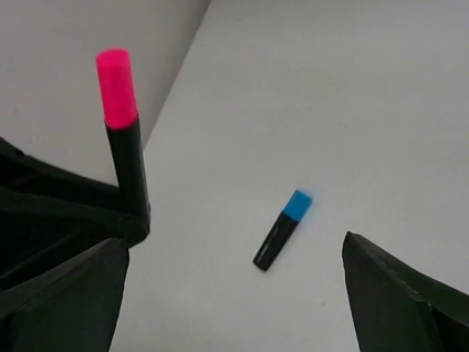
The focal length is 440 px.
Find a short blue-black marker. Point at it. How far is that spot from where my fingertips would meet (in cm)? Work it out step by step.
Where the fingertips would meet: at (234, 245), depth ~ 14.9 cm
Short blue-black marker: at (293, 213), depth ~ 51.7 cm
Forward = object depth - fingertip depth = 51.7 - 14.9 = 36.8 cm
Right of the fingertips ~ 5.7 cm
Down from the fingertips ~ 0.9 cm
Distance = sqrt(forward**2 + right**2 + down**2) = sqrt(36.8**2 + 5.7**2 + 0.9**2) = 37.2 cm
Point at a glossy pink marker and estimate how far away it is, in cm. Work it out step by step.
Position in the image: (118, 97)
Opposite edges: (110, 142), (141, 137)
Apparent span = sqrt((141 - 110)**2 + (142 - 137)**2) = 31 px
True span ~ 1.5 cm
Depth = focal length * true span / apparent span = 440 * 1.5 / 31 = 21.3 cm
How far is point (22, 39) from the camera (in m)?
0.670
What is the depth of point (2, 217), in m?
0.225
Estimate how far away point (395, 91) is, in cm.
50.4
